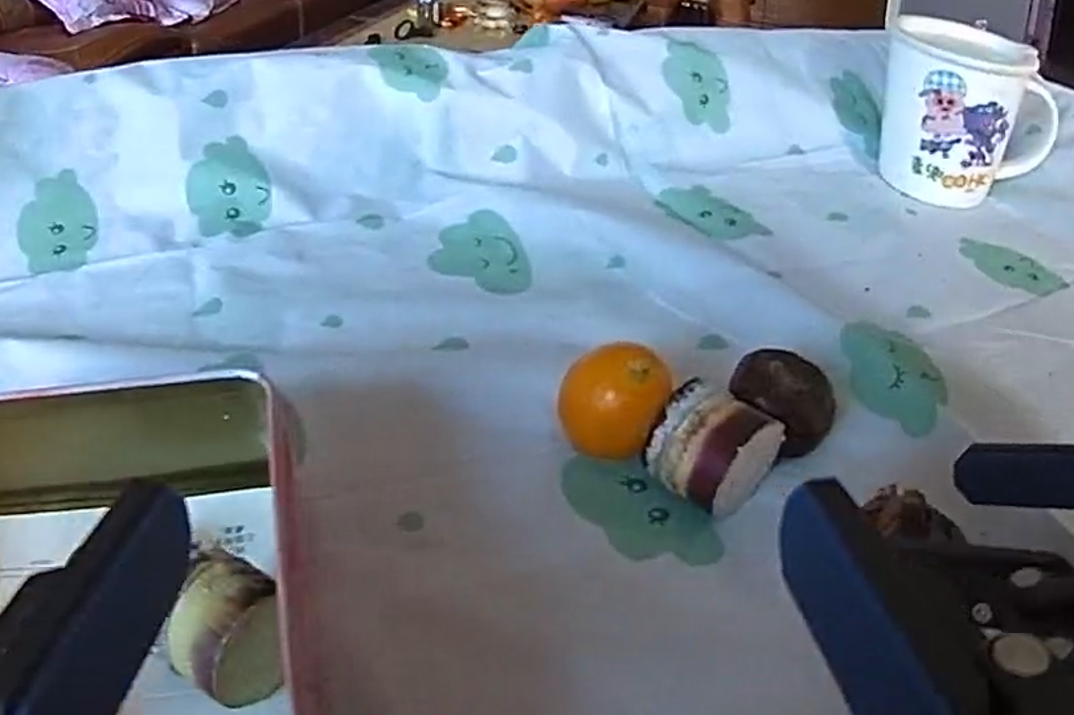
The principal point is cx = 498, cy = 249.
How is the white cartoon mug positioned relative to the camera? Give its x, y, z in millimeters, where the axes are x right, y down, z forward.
(268, -100, 384)

